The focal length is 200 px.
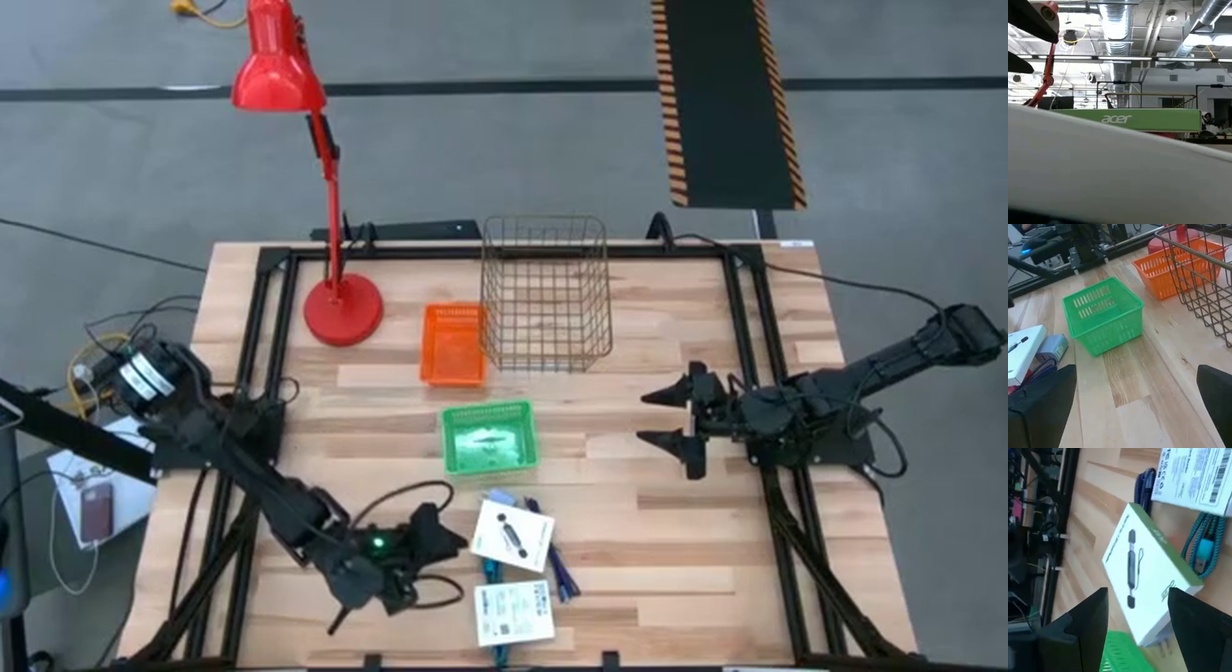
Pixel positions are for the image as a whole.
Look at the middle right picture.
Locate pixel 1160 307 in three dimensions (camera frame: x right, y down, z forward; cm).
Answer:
(7.4, -5.2, 37.2)

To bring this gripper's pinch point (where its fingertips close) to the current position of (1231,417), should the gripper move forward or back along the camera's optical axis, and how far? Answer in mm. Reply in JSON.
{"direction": "back", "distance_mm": 29}

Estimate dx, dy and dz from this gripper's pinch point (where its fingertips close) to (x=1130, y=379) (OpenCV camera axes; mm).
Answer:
(4, 38, 154)

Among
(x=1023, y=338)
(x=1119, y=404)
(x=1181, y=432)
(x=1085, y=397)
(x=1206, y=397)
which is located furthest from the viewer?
(x=1023, y=338)

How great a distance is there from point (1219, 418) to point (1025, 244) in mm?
1084

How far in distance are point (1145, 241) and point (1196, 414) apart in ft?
2.062

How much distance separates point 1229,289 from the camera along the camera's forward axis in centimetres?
35.1

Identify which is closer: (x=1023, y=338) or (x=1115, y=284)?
(x=1023, y=338)

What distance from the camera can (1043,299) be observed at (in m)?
0.586

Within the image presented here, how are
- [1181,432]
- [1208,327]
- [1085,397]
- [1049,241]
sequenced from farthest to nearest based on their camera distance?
[1049,241]
[1208,327]
[1085,397]
[1181,432]

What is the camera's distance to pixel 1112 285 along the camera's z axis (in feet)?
1.299

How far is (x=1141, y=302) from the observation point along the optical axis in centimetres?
28.9

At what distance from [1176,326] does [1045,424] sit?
0.274 m

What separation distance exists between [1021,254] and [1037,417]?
3.387 feet

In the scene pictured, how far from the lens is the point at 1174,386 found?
0.235 metres

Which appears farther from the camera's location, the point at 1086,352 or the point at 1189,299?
the point at 1189,299

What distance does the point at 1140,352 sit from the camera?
0.297 m

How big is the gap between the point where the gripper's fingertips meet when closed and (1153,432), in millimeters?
123

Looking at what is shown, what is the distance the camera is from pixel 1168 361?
0.267 m

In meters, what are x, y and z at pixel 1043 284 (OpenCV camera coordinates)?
(-0.258, -0.173, 0.678)

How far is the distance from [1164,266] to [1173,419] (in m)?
0.343

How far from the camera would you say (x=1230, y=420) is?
0.263 feet

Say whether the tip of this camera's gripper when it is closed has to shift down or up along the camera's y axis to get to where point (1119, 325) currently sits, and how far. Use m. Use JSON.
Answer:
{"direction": "up", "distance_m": 0.035}

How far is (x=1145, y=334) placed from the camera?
0.326 meters

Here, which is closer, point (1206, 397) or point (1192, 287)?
point (1206, 397)

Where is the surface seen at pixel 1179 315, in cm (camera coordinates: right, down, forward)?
(9.9, -3.4, 33.7)

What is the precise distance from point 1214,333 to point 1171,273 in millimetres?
130
